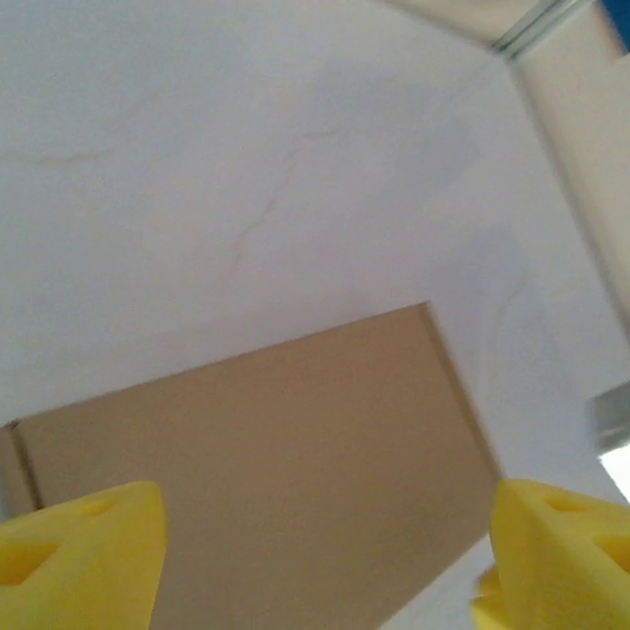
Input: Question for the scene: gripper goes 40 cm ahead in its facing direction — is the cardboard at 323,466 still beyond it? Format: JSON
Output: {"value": false}
